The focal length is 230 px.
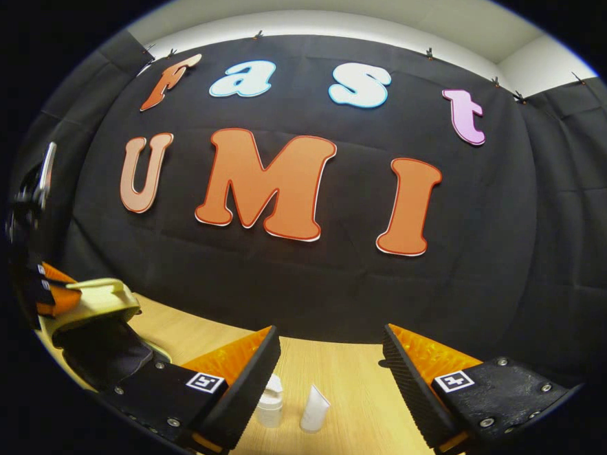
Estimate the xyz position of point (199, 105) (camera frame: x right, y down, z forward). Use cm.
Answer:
(-37.9, -47.7, 59.4)

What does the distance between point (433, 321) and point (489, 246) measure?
0.34 metres

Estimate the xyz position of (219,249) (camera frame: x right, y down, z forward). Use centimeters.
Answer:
(-24.3, 7.1, 60.2)

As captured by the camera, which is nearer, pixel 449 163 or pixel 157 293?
pixel 449 163

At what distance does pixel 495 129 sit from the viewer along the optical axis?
1.687ft

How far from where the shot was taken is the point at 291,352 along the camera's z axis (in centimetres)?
54.9

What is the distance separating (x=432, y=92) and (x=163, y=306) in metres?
1.30

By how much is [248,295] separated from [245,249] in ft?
0.53

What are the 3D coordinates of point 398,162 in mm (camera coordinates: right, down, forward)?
(260, -208, 550)

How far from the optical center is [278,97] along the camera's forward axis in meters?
0.57

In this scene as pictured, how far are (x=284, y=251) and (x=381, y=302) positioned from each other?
32.3 centimetres

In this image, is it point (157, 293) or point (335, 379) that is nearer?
point (335, 379)

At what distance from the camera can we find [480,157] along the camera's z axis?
53.0 centimetres

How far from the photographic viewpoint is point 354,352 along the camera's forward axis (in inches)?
22.51

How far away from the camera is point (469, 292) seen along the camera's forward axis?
1.799 ft

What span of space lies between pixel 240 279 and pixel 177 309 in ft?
1.10

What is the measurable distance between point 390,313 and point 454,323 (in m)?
0.26

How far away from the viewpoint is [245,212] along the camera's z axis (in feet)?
1.91

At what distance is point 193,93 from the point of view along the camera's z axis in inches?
23.37

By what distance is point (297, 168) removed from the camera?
56.5 cm

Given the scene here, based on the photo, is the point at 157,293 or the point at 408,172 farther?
the point at 157,293
